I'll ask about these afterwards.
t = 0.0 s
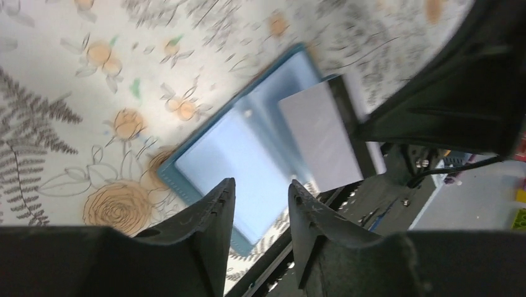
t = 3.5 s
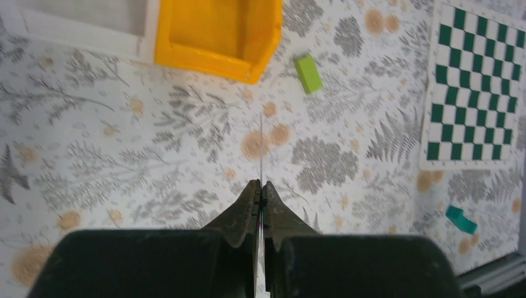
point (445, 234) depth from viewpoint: 0.568 m
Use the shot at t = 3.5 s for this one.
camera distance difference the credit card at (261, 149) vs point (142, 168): 0.059 m
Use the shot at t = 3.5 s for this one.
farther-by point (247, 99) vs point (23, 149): 0.090 m
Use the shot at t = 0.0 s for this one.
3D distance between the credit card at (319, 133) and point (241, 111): 0.060 m
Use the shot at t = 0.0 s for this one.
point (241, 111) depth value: 0.198 m
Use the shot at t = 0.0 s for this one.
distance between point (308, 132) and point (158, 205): 0.118 m
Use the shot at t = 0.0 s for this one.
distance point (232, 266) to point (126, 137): 0.132 m
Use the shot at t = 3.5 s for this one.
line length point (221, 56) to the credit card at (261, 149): 0.138 m
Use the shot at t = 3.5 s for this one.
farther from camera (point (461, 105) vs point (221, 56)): point (461, 105)
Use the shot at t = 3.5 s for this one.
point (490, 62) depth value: 0.567 m
